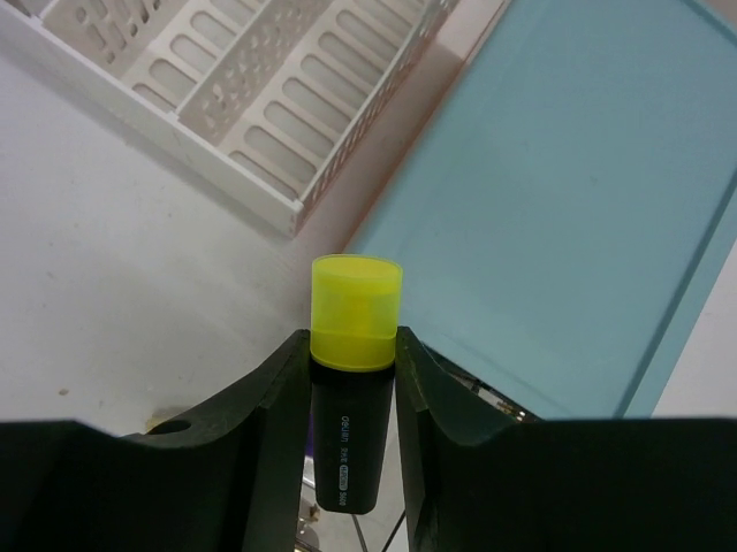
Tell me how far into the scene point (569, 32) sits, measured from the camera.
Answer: 0.218 metres.
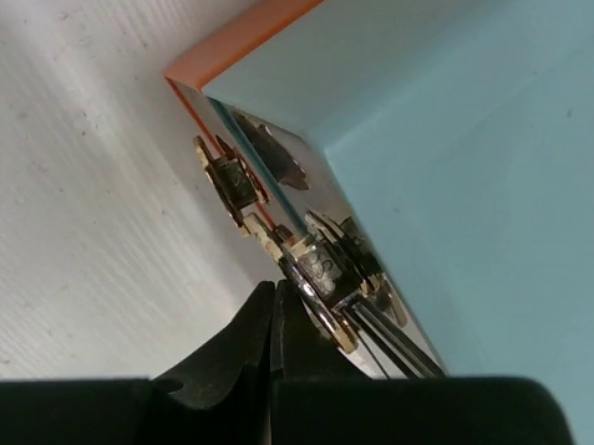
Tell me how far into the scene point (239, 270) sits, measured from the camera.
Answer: 0.236 metres.
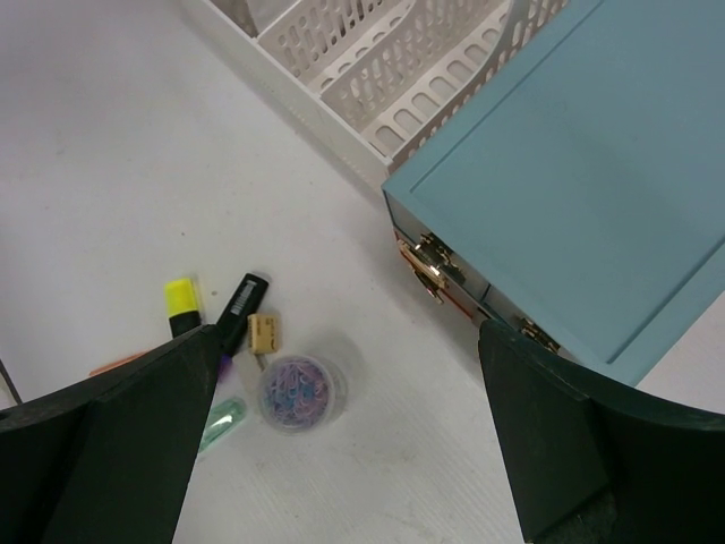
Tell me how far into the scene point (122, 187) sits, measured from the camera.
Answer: 0.462 metres.
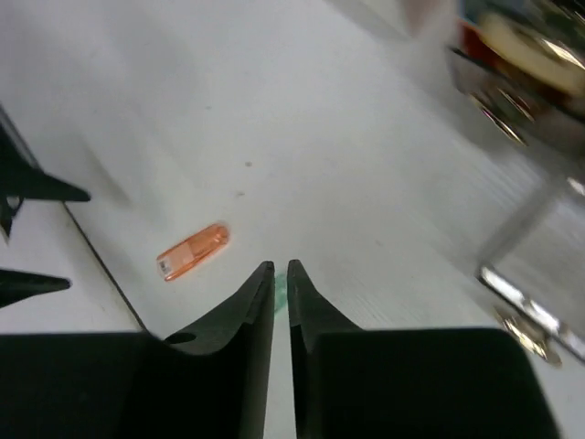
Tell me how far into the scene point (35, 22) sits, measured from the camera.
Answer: 0.450 metres.
